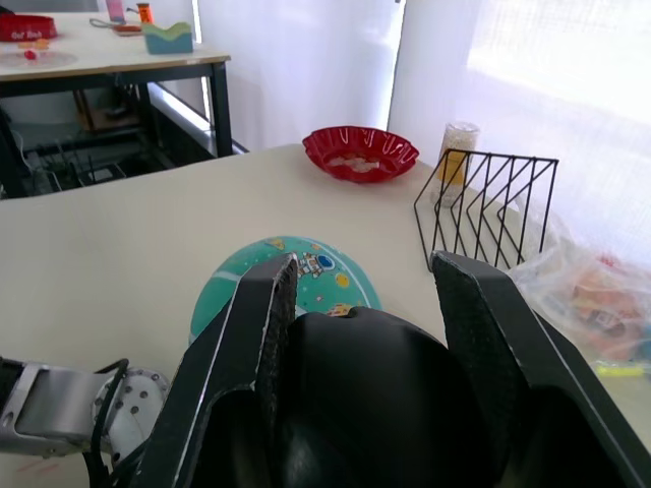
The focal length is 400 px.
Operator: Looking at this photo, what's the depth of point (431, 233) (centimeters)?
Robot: Somewhere near 66.4 centimeters.
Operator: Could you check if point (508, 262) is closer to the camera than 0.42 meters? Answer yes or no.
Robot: no
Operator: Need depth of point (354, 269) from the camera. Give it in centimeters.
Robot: Point (354, 269) sits about 33.2 centimeters away.
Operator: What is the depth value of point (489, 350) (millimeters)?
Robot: Somewhere near 67 millimeters.
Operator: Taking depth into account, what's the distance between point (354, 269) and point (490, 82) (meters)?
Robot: The distance is about 0.691 meters.
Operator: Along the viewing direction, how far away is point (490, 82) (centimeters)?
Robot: Depth: 82.7 centimeters.
